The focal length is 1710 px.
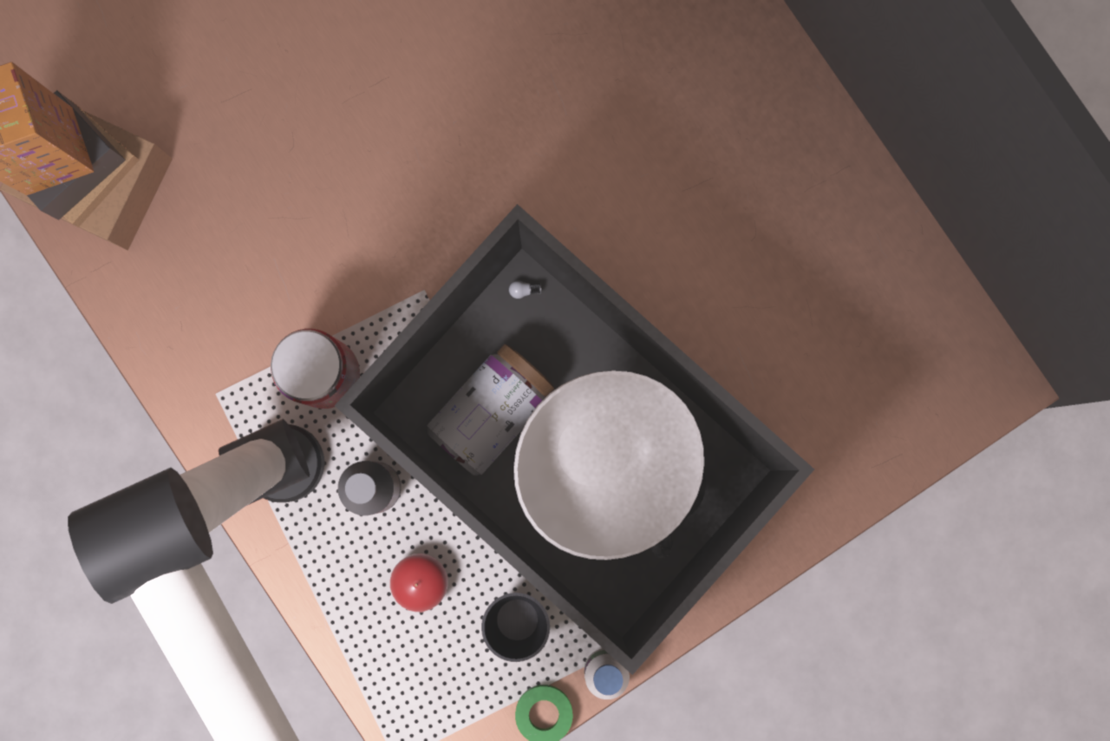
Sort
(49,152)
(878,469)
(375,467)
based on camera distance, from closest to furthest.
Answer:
(49,152) → (375,467) → (878,469)

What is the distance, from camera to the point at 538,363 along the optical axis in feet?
6.061

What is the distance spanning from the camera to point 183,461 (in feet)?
6.055

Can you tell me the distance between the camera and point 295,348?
5.590 feet

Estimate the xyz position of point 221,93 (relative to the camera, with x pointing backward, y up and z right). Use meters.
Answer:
(-1.870, 0.303, -0.364)

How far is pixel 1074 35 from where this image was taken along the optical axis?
8.627ft

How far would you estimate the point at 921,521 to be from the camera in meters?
2.584

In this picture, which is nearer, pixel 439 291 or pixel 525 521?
pixel 439 291

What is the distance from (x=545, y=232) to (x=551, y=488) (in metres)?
0.250

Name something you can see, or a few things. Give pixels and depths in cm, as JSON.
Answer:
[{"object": "bottle", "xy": [605, 675], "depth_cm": 173.6}, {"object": "jar", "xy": [313, 368], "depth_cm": 170.3}]

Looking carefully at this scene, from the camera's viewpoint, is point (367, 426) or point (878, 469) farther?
point (878, 469)

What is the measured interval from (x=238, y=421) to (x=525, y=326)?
0.325 meters

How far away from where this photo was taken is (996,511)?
258.5 centimetres

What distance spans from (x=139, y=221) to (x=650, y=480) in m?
0.628

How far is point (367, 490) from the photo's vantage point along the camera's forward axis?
169.6 cm

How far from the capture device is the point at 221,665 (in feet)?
3.662

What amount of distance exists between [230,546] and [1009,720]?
120.0 centimetres

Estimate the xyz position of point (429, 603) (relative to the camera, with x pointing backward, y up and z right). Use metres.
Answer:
(-1.788, -0.243, -0.131)
